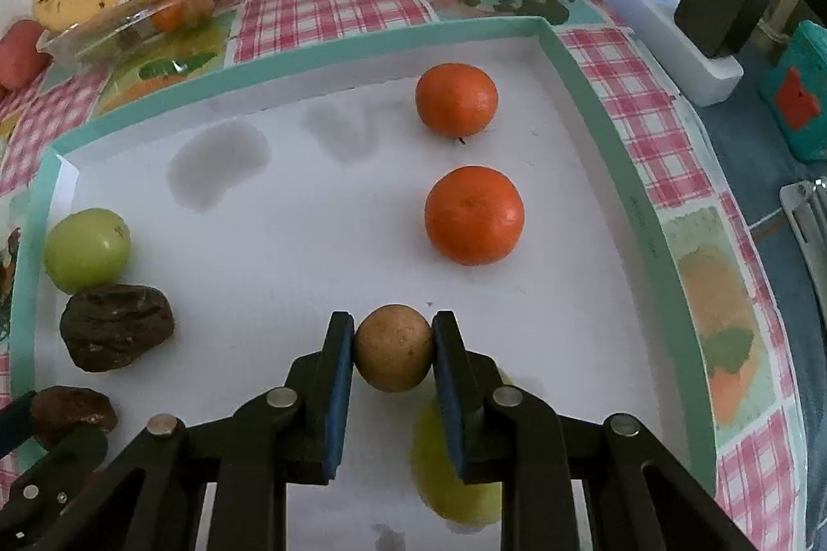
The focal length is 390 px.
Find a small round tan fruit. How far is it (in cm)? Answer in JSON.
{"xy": [393, 347], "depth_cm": 10.4}
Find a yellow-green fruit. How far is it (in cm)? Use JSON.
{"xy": [457, 494], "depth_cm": 9.0}
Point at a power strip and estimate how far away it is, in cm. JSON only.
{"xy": [671, 46], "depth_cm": 18.4}
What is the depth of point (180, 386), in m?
0.14
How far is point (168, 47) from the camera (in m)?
0.24
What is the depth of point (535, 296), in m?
0.14
